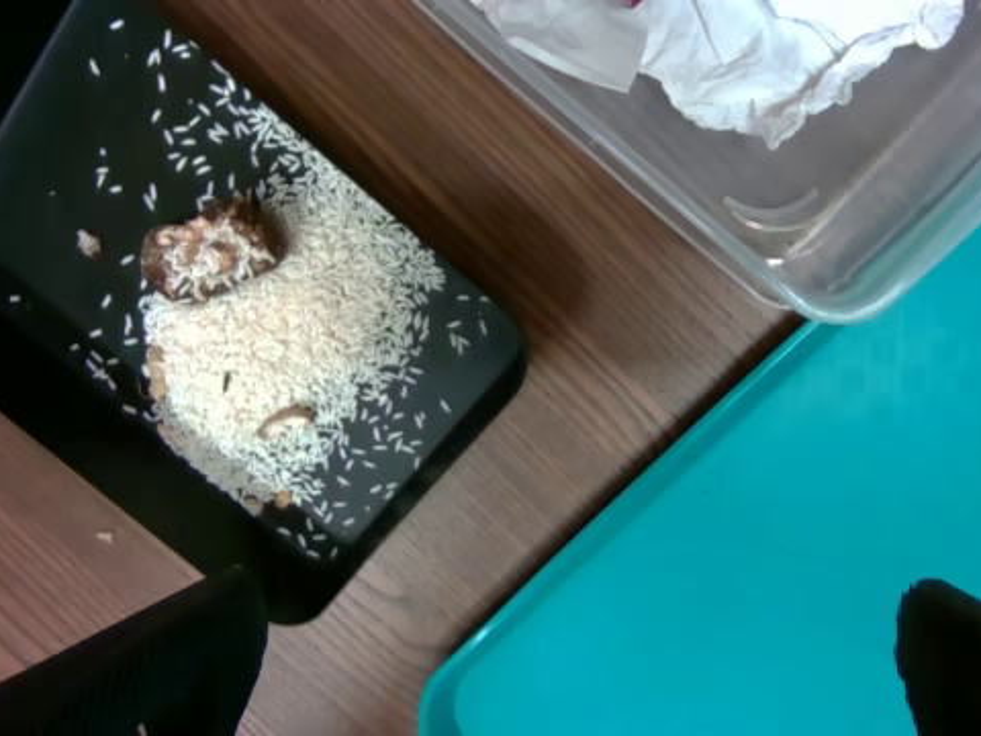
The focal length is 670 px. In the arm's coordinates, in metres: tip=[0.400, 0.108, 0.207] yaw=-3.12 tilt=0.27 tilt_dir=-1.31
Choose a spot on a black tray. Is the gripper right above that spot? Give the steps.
Black tray: pixel (17, 283)
Going straight down, the gripper lands at: (611, 353)
Gap right in the image ≈ -0.291 m
Gap up in the image ≈ 0.027 m
Image right, in the arm's axes = (cos(yaw), sin(yaw)) = (cos(-3.12), sin(-3.12)) = (-1.000, -0.022)
Image up, in the arm's axes = (-sin(yaw), cos(yaw)) = (0.022, -1.000)
Move = gap right × image right + gap up × image up = -0.291 × (-1.000, -0.022) + 0.027 × (0.022, -1.000) = (0.292, -0.021) m
New position = tip + move = (0.400, 0.108) + (0.292, -0.021) = (0.692, 0.087) m
Length of the move = √(0.292² + (-0.021)²) = 0.293 m
Lined up (within 0.02 m)? 0.293 ≥ 0.02, so no
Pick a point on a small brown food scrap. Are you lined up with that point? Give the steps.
Small brown food scrap: pixel (207, 254)
Going straight down, the gripper lands at: (611, 353)
Gap right in the image ≈ -0.174 m
Gap up in the image ≈ 0.044 m
Image right, in the arm's axes = (cos(yaw), sin(yaw)) = (cos(-3.12), sin(-3.12)) = (-1.000, -0.022)
Image up, in the arm's axes = (-sin(yaw), cos(yaw)) = (0.022, -1.000)
Move = gap right × image right + gap up × image up = -0.174 × (-1.000, -0.022) + 0.044 × (0.022, -1.000) = (0.175, -0.040) m
New position = tip + move = (0.400, 0.108) + (0.175, -0.040) = (0.575, 0.068) m
Length of the move = √(0.175² + (-0.040)²) = 0.180 m
Lined up (within 0.02 m)? 0.180 ≥ 0.02, so no
